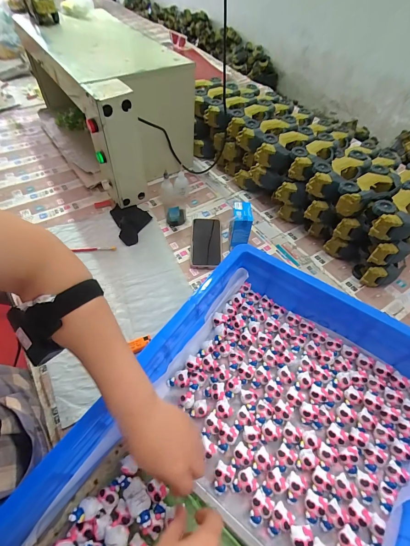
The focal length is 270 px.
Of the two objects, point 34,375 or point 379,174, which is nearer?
point 34,375

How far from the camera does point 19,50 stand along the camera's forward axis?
1.311m

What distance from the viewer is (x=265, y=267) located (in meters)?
0.493

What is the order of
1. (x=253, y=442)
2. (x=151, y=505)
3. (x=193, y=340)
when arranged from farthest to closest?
(x=193, y=340)
(x=253, y=442)
(x=151, y=505)

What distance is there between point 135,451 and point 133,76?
74.5 centimetres

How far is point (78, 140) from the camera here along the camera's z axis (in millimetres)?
908

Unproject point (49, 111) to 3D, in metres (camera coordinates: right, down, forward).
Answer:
(-0.589, -0.615, 1.036)

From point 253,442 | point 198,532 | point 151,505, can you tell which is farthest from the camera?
point 253,442

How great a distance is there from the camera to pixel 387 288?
623 mm

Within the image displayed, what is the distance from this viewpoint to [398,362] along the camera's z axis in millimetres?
448

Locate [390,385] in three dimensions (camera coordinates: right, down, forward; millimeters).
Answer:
(299, 181, 439)

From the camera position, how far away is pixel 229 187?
83.8 cm

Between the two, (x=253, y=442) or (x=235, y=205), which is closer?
(x=253, y=442)

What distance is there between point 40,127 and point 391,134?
6.695 feet

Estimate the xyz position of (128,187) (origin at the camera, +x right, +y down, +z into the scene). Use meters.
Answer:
(-0.203, -0.227, 0.719)

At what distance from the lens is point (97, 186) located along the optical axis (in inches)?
30.96

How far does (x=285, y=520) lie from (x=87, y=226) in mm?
701

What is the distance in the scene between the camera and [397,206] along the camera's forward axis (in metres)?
0.536

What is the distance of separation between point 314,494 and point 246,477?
0.089 meters

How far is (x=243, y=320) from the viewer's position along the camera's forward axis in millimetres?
495

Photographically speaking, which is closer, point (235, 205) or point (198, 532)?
point (198, 532)

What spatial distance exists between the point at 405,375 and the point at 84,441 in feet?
1.617

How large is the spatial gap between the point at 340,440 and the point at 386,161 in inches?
28.00
